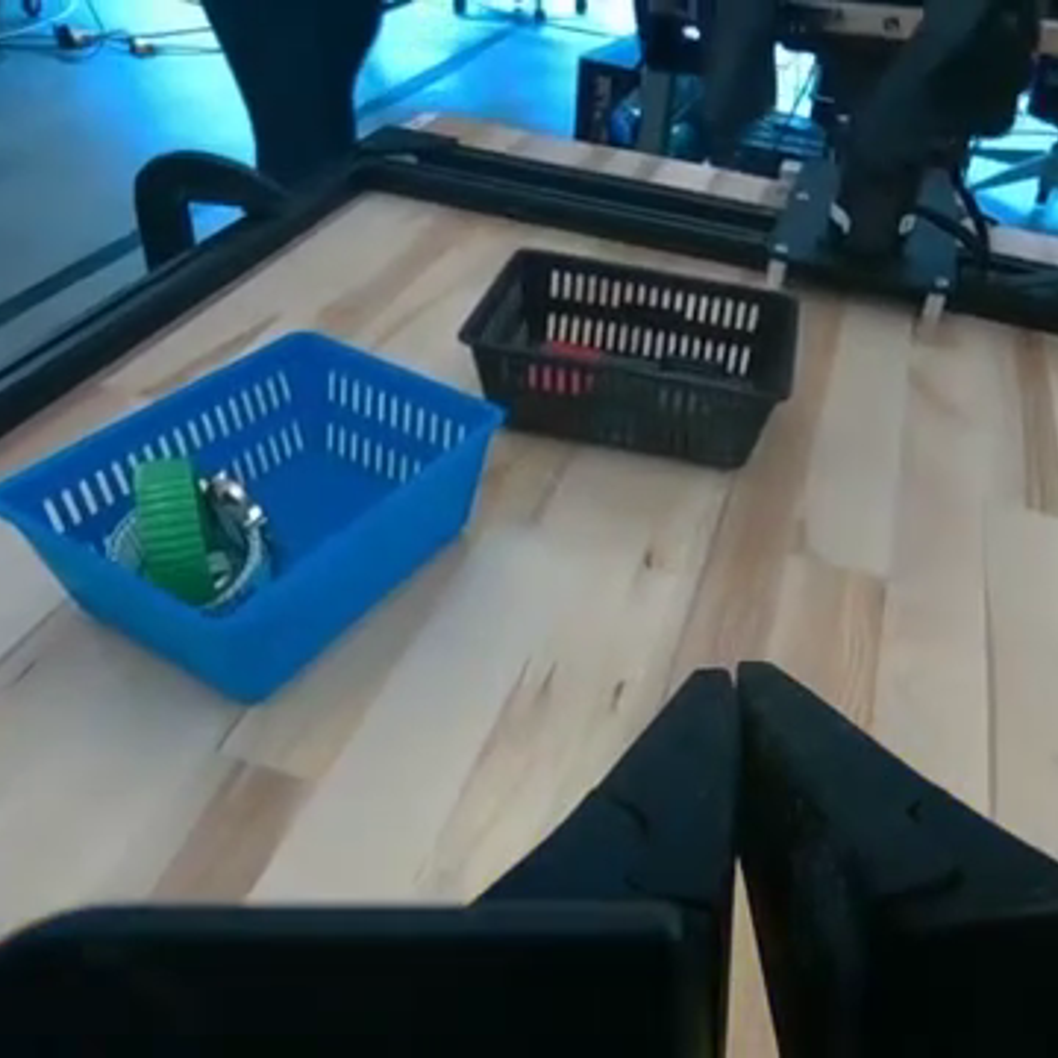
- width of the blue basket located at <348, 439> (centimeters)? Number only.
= 15.1
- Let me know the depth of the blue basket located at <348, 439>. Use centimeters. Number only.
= 42.9
